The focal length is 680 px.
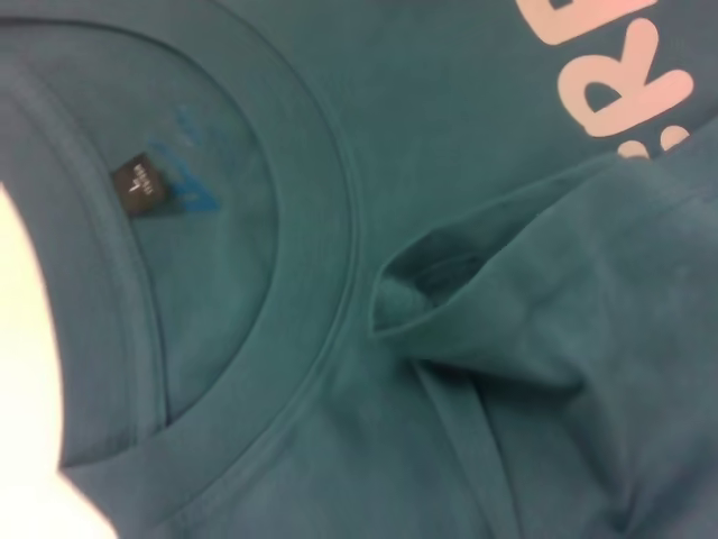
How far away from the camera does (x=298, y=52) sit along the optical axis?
240 millimetres

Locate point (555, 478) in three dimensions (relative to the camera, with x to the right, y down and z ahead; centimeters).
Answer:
(5.8, 6.3, 20.9)

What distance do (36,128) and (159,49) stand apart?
0.159 ft

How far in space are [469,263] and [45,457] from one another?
0.14m

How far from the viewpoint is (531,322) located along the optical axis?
20.3 cm

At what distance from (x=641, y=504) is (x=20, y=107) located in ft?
0.76

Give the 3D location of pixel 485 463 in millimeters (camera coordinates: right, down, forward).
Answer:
(36, 58, 207)

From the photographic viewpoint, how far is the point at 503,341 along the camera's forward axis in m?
0.20

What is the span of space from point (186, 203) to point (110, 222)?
2.4cm

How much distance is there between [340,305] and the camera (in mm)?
218

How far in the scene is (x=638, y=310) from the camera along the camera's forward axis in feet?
0.71

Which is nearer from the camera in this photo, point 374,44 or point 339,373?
point 339,373

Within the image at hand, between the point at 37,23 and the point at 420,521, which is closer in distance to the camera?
the point at 420,521

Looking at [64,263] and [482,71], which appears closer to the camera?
[64,263]

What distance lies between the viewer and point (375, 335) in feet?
0.69

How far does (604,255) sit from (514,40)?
9.1 cm

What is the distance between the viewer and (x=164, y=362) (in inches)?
8.21

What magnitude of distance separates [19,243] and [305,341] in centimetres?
9.4

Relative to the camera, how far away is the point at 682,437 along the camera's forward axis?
8.31 inches

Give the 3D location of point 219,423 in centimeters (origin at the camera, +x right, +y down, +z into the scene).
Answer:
(-4.4, 4.6, 20.5)

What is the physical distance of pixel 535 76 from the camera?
0.25 m
